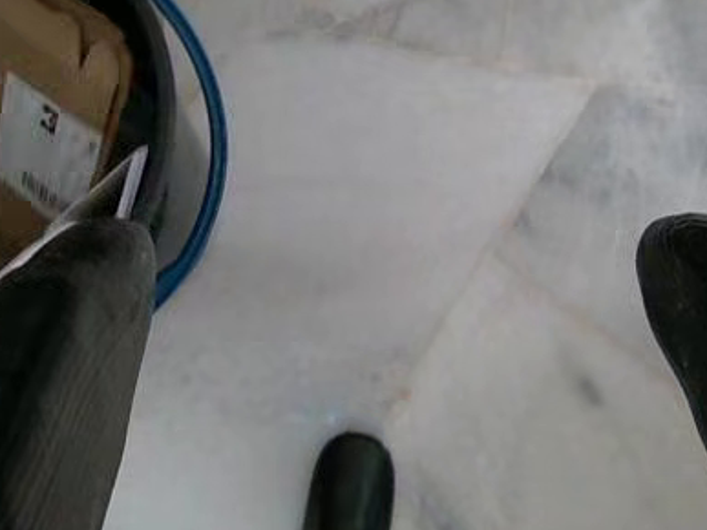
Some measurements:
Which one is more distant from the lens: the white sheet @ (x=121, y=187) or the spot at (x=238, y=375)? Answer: The spot at (x=238, y=375) is farther.
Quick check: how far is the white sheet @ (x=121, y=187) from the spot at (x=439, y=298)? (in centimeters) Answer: roughly 32.8 centimeters
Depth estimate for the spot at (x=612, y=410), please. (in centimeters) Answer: About 64.6 centimeters from the camera.
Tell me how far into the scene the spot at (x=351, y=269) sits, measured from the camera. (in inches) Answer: Somewhere near 25.5 inches.
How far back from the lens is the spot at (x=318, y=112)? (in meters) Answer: 0.659 meters or so.
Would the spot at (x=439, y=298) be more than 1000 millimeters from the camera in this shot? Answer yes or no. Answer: no
